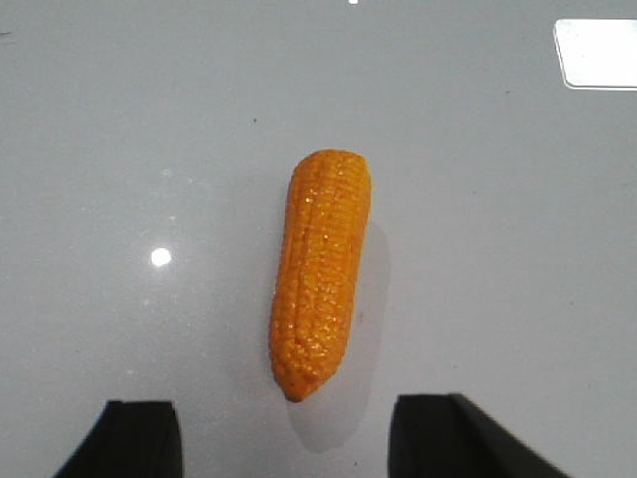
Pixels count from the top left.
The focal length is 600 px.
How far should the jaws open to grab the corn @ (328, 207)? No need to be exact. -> 36 millimetres
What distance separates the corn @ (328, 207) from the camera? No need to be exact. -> 294 millimetres
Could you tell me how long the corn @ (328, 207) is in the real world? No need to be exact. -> 128 millimetres
